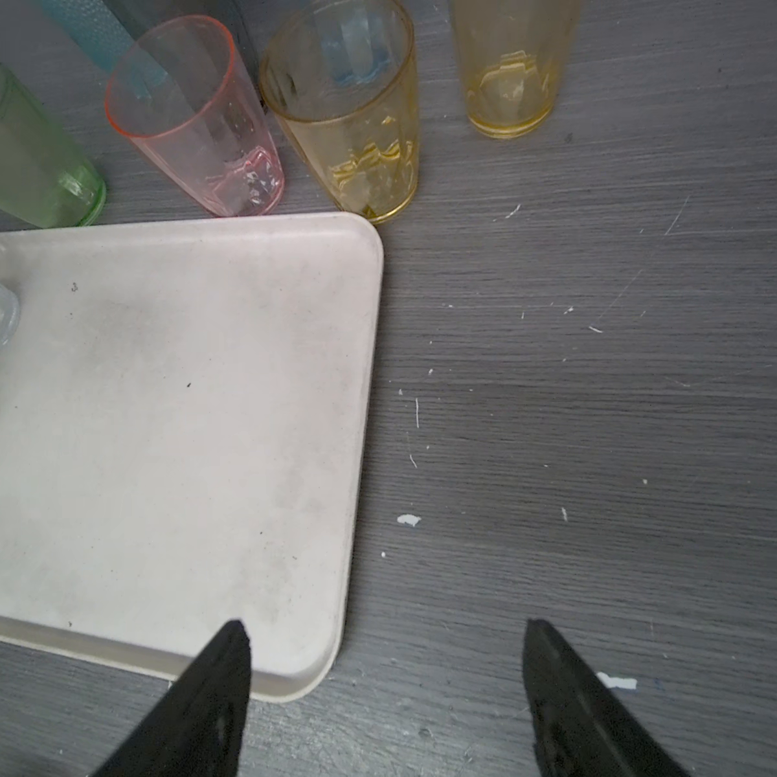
To line up with the tray located at x=149, y=506, the gripper must shift left.
